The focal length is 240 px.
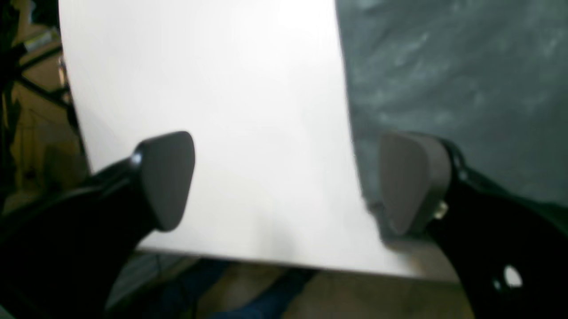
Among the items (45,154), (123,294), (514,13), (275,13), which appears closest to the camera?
(514,13)

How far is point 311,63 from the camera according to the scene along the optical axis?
175 millimetres

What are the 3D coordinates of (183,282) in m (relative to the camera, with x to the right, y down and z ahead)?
(-0.359, 0.413, 0.818)

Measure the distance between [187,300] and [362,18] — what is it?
95.4 centimetres

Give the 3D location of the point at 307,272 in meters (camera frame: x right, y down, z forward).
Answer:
(0.078, 0.465, 1.011)

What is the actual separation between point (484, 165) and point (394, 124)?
0.055m

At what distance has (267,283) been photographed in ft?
3.779

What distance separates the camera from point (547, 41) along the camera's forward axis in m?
0.119

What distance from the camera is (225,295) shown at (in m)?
1.278

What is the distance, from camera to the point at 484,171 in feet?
0.457

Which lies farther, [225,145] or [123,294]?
[123,294]

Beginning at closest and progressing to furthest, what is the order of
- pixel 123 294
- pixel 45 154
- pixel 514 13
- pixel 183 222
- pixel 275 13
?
pixel 514 13 < pixel 275 13 < pixel 183 222 < pixel 123 294 < pixel 45 154

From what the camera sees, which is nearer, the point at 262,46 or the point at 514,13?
the point at 514,13

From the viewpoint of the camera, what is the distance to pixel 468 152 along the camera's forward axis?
141mm

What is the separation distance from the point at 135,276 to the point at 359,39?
2.256 ft

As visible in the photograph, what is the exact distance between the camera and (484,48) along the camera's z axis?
131 mm

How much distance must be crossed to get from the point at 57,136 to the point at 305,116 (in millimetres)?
1203

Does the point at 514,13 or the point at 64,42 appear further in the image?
the point at 64,42

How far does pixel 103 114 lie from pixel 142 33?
0.371 ft

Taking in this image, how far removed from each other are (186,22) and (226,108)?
0.089 meters

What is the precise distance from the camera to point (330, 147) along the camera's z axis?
0.583 ft

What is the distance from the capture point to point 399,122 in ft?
0.509

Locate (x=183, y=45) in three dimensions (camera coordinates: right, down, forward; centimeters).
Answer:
(-9.9, -11.0, 22.5)
